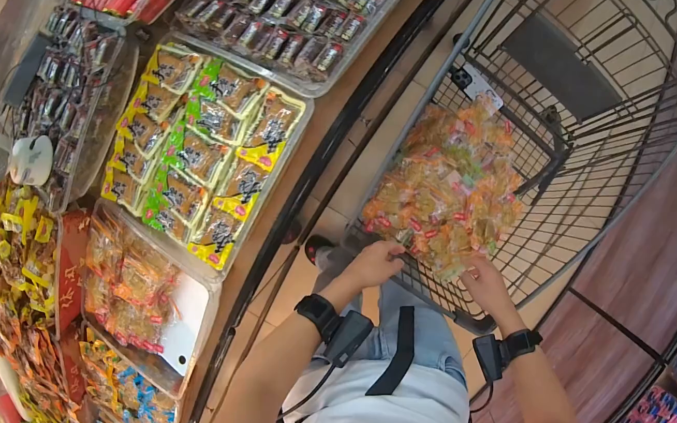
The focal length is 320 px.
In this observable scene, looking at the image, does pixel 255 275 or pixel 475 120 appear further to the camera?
pixel 475 120

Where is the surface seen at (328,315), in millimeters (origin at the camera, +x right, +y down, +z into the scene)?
(-14, 127, 376)

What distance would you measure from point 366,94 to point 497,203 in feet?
1.414

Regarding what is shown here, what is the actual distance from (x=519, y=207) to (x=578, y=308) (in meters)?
0.677

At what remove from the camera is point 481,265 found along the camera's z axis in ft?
1.540

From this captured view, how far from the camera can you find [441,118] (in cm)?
70.8

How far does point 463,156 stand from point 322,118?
1.288 feet

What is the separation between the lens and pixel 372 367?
0.370 metres

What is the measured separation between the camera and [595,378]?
70.5cm

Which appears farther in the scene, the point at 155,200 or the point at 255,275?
the point at 255,275

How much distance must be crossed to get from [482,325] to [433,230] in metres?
0.243

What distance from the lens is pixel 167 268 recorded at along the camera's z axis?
1.677ft

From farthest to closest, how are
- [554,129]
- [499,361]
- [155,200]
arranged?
[554,129]
[155,200]
[499,361]

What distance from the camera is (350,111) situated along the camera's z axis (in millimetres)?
526

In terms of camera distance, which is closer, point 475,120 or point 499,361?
point 499,361

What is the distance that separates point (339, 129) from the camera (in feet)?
1.759

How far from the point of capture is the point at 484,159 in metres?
0.747

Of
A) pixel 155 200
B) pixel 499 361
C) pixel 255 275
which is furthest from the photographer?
pixel 255 275

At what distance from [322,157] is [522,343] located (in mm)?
428

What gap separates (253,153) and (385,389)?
0.348 meters

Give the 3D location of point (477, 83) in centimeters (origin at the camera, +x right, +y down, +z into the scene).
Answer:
(34.5, -34.1, 71.8)

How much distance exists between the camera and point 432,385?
1.159ft

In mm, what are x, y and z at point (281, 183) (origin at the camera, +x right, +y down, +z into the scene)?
(-98, -49, 543)
